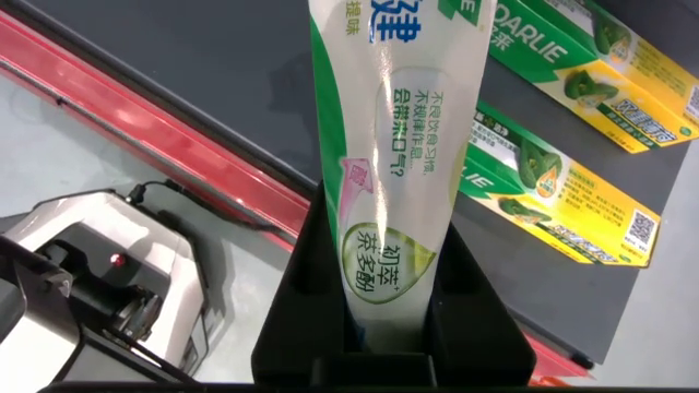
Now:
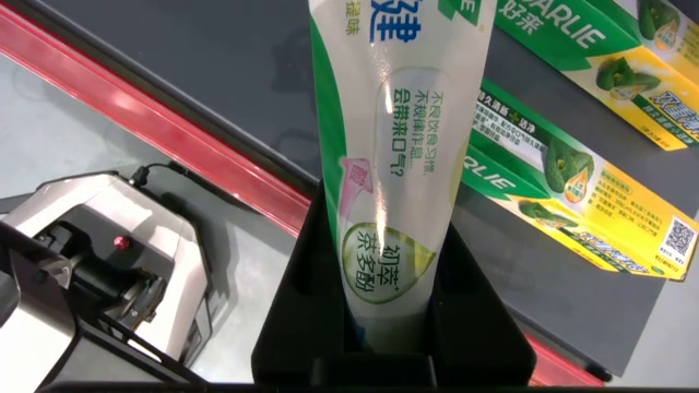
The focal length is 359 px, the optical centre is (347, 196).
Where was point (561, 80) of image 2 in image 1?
[533, 90]
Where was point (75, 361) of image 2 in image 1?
[79, 367]
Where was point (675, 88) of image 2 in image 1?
[632, 96]
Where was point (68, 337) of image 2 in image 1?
[72, 344]
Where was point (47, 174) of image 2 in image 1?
[43, 194]
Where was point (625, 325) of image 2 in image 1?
[602, 314]
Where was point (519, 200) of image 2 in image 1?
[498, 198]
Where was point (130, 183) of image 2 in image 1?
[127, 201]
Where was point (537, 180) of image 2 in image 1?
[512, 178]
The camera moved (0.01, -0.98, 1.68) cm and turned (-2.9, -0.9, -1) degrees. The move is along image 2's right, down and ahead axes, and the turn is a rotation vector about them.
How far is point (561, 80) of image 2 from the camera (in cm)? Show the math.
In image 1: (533, 90)
Lens distortion: small
Without the rotation = (533, 90) rotated by (2.9, 0.9, 1) degrees = (545, 72)
Disparity in x = 545 - 561 = -16 px
Pixels from centre = 545 - 347 = 198 px
Depth = (focal length * move right - pixels from centre * move ahead) / disparity = (359 * 0.01 - 198 * 1.68) / (-16) = (3.59 - 332.64) / (-16) = -329.05 / (-16) = 20.6 cm
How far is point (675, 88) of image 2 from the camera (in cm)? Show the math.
In image 1: (632, 96)
Lens distortion: small
Without the rotation = (632, 96) rotated by (2.9, 0.9, 1) degrees = (648, 80)
Disparity in x = 648 - 675 = -27 px
Pixels from centre = 648 - 347 = 301 px
Depth = (focal length * move right - pixels from centre * move ahead) / disparity = (359 * 0.01 - 301 * 1.68) / (-27) = (3.59 - 505.68) / (-27) = -502.09 / (-27) = 18.6 cm
